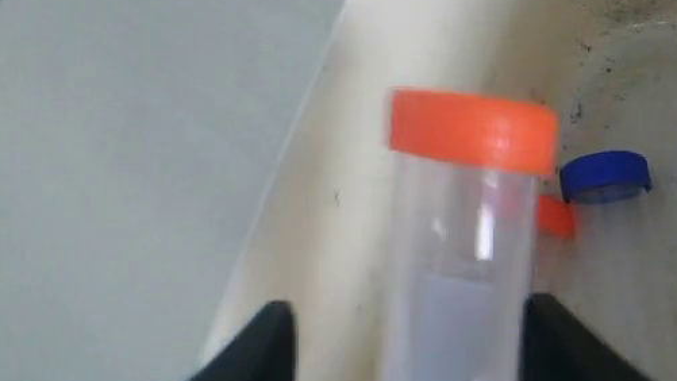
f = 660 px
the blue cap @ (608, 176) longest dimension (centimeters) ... 3.6
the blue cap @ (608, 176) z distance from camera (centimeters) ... 27.0
